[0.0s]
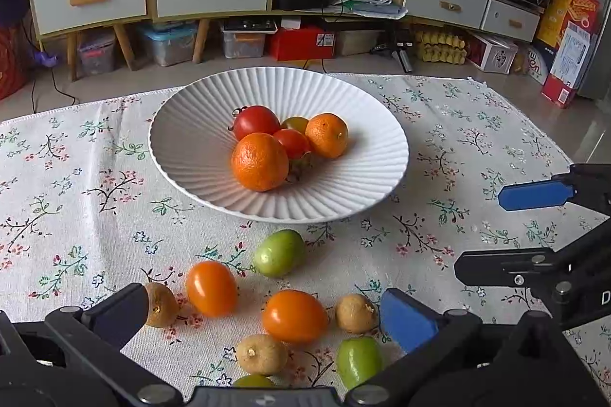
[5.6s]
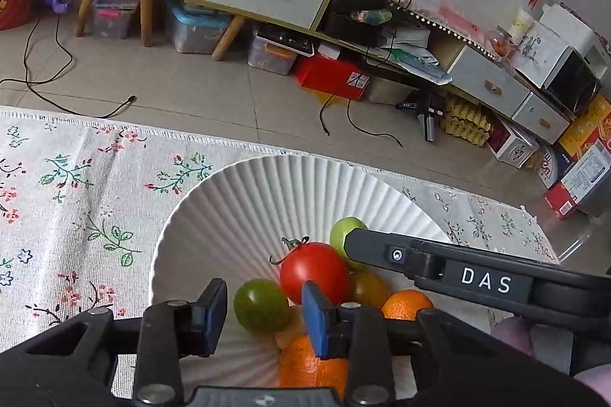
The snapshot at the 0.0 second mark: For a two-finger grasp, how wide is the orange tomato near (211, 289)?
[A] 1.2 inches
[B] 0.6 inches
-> [A]
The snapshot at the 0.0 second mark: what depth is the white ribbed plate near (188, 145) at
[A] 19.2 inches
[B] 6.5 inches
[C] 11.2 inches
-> [C]
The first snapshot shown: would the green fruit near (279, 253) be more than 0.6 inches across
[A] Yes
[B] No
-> [A]
